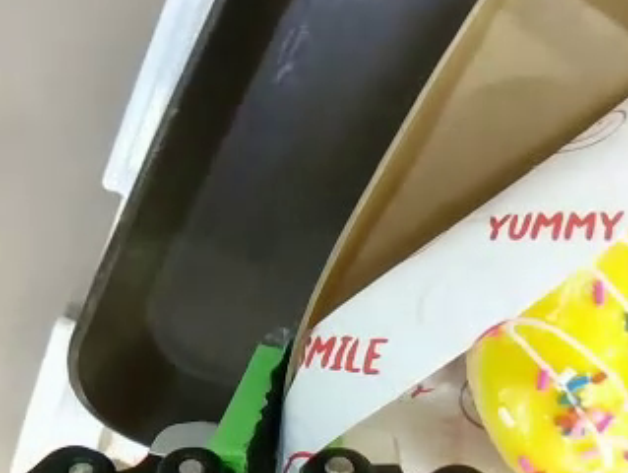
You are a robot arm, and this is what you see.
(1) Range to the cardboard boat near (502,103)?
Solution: 14.9 centimetres.
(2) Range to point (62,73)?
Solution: 42.5 centimetres.
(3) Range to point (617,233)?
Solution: 11.9 centimetres.
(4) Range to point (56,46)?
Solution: 41.9 centimetres.
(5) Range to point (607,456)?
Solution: 14.6 centimetres.
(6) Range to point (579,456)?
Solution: 14.6 centimetres.
